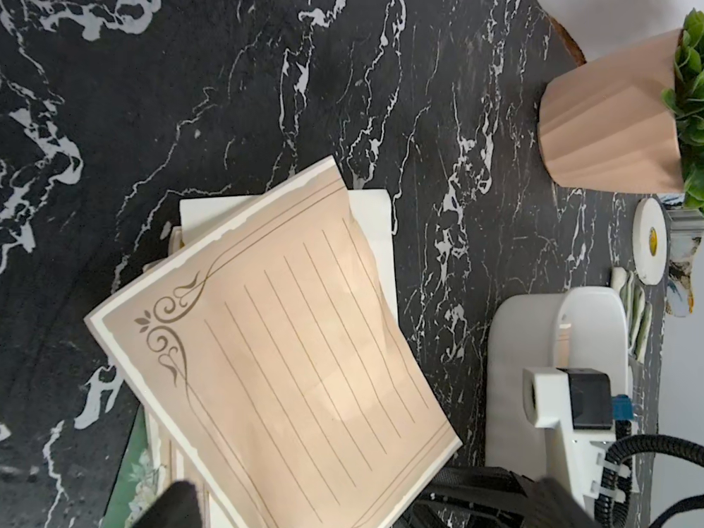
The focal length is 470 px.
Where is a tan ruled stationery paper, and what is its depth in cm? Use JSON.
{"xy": [252, 339], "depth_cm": 21.5}
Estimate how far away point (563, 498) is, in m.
0.085
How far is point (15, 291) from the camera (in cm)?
17.7
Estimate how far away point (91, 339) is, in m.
0.194
